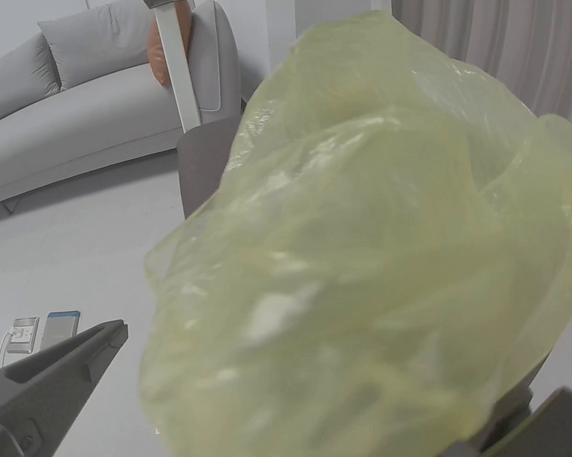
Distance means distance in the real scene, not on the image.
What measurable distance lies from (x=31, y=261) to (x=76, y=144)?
19.56 inches

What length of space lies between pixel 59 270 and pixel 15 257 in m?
0.305

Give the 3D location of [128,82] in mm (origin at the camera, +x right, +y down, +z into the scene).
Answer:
(-552, -536, 642)

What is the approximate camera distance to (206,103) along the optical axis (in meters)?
0.747

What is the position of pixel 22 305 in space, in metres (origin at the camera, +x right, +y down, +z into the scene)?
(-0.822, 0.288, 0.457)

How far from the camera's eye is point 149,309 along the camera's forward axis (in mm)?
539

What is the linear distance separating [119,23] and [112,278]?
117.8 cm

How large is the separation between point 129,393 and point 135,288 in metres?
0.285

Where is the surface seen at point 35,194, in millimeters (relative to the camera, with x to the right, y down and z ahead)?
(-1329, -155, 820)

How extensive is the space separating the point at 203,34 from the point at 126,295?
0.876 meters

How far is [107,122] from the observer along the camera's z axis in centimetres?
63.6

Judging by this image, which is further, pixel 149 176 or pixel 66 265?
pixel 149 176

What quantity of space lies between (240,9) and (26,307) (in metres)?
1.447

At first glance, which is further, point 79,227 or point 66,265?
point 79,227

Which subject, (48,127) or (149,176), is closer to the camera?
(48,127)

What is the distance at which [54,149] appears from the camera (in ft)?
1.960

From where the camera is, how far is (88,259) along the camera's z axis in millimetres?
616

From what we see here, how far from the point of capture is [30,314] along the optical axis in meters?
0.449

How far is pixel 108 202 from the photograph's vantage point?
802mm

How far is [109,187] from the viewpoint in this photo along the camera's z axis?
0.863 m

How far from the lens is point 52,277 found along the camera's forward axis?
0.550 m
